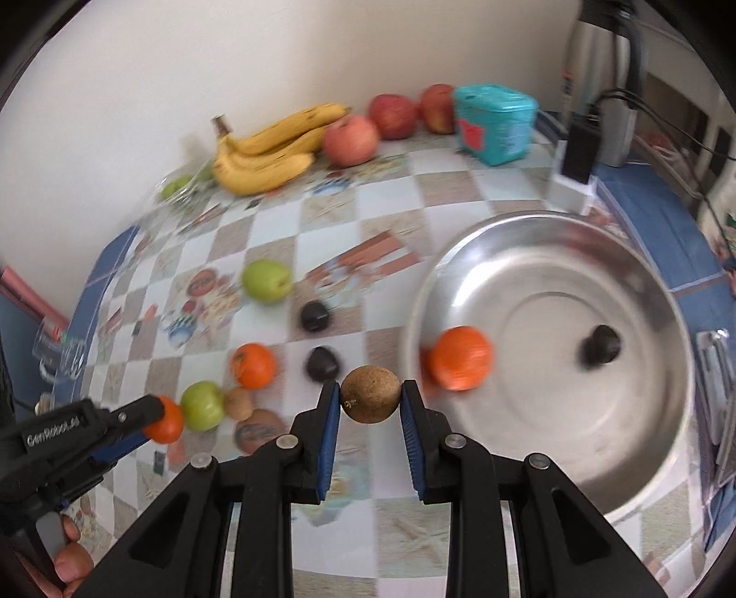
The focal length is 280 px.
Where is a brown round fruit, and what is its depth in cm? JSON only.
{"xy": [371, 389], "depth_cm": 11.3}
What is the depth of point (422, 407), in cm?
9.6
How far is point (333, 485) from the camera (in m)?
0.165
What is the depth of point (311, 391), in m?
0.202
